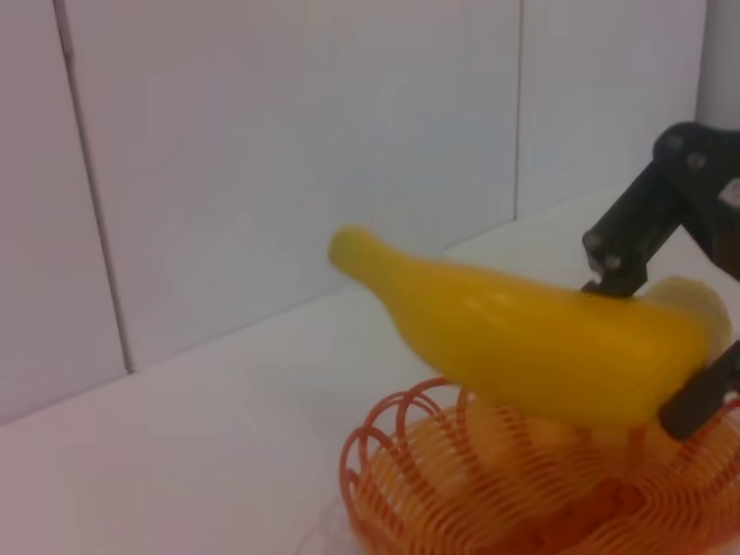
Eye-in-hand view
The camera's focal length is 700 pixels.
The spot at pixel (320, 498) vs the spot at pixel (23, 443), which is nearer the lens?
The spot at pixel (320, 498)

The spot at pixel (441, 457) vs the spot at pixel (126, 49), which is nearer the lens?
The spot at pixel (441, 457)

The spot at pixel (377, 229) vs the spot at pixel (407, 365), which is nearer the lens?
The spot at pixel (407, 365)

What's the depth of the spot at pixel (431, 406) in this frame?
Roughly 29.8 centimetres

